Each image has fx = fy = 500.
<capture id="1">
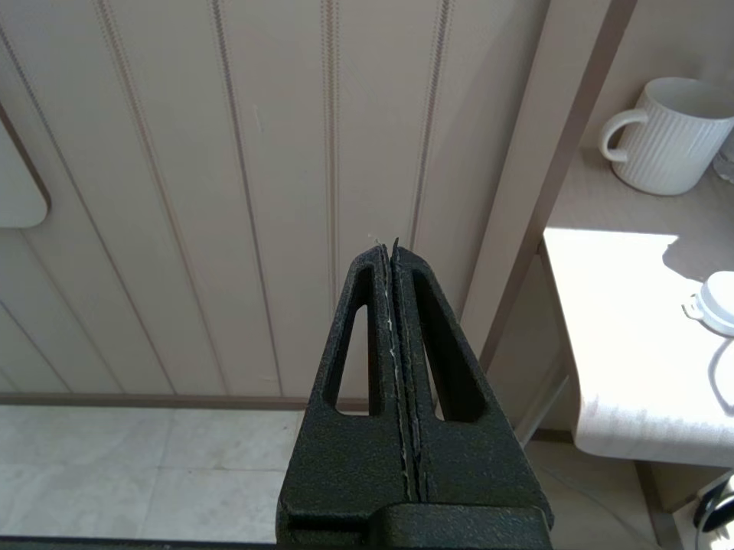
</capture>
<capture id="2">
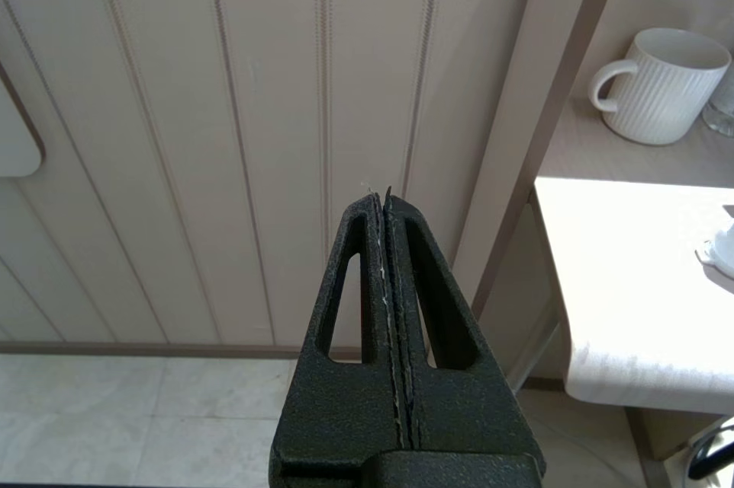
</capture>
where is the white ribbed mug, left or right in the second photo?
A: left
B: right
B: right
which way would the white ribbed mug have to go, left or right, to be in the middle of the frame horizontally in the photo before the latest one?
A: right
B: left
B: left
